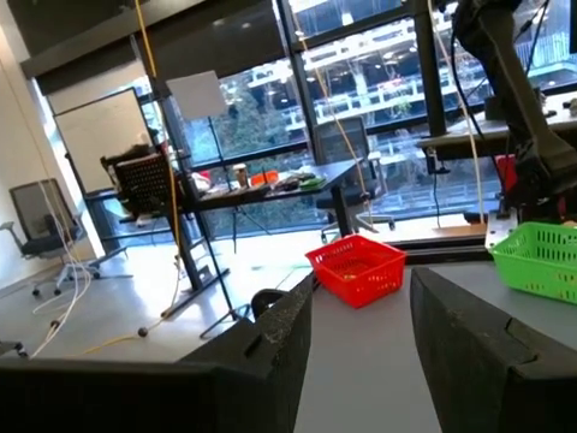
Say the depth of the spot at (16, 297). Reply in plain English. Depth: 4.11 m.
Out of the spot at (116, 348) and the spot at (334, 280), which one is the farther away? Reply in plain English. The spot at (116, 348) is the farther one.
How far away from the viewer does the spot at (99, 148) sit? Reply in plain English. About 3.83 m from the camera.
